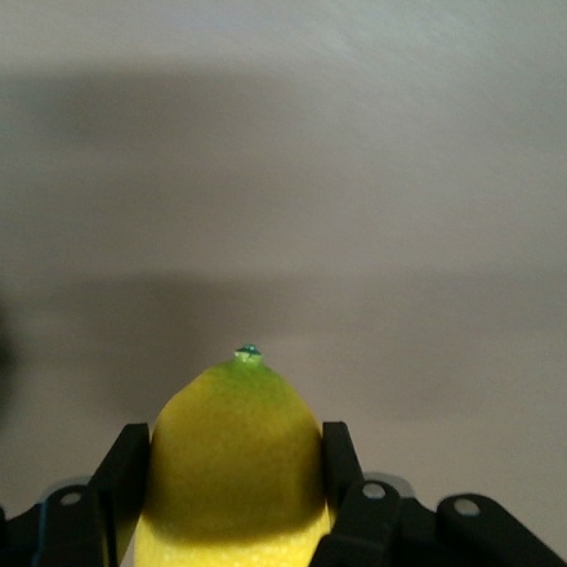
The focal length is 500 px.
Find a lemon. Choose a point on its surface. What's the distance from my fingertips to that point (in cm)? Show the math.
Where the fingertips would meet: at (235, 442), depth ≈ 16.4 cm
Lemon: at (235, 498), depth ≈ 12.4 cm
Ahead = object depth - fingertip depth = 12.4 - 16.4 = -4.0 cm
Right of the fingertips ≈ 0.2 cm
Down from the fingertips ≈ -0.1 cm
Total distance = √(ahead² + right² + down²) = √((-4.0)² + 0.2² + (-0.1)²) = 4.0 cm
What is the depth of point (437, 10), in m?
0.204
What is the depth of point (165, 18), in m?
0.203
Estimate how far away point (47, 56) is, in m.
0.207
